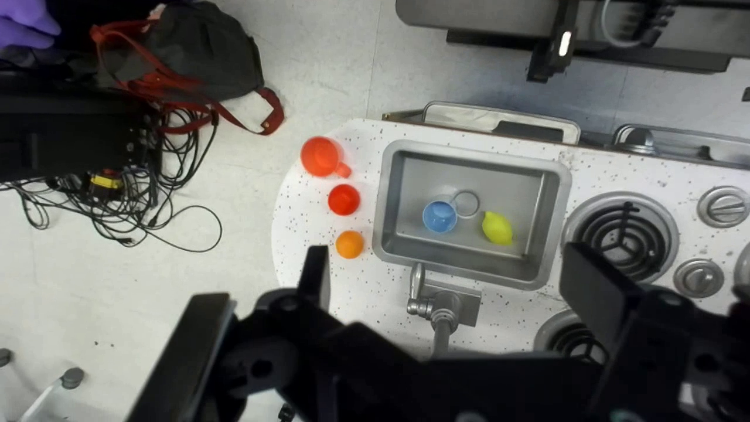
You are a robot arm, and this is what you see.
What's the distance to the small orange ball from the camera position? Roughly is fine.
about 623mm
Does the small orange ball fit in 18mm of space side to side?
no
